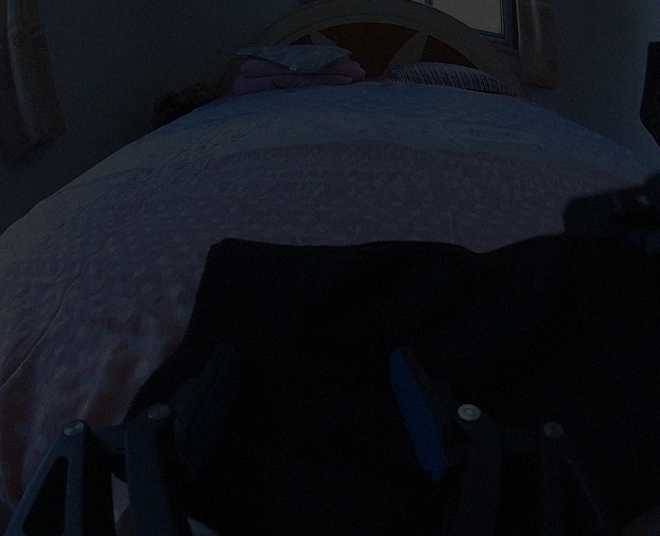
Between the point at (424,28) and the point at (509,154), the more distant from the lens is the point at (424,28).
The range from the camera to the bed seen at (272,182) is 285mm.
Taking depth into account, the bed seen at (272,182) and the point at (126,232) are 144mm apart.
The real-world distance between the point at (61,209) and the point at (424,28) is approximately 1858mm.
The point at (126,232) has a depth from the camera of 222mm.
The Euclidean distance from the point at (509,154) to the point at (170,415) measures 448mm.
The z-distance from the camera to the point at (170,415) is 62mm.
